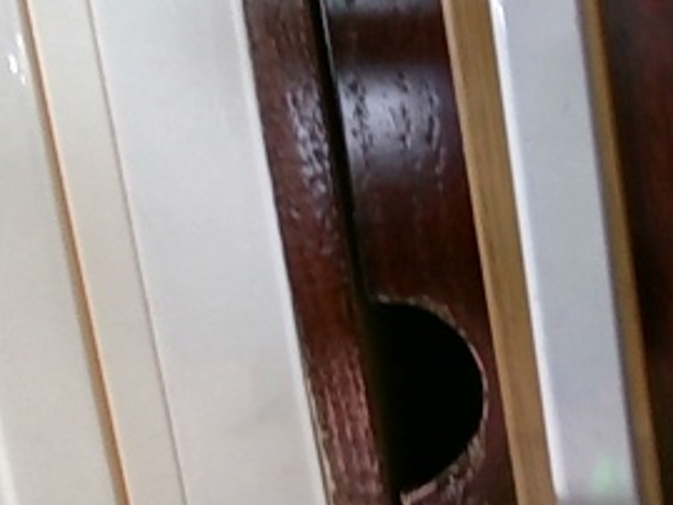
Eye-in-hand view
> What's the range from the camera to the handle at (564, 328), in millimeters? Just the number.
157
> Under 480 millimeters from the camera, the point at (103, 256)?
Yes.
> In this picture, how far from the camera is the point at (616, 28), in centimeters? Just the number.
17.5
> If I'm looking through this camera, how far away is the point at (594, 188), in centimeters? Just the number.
15.2
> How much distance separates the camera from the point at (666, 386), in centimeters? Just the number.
18.7
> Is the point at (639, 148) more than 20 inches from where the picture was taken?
No.
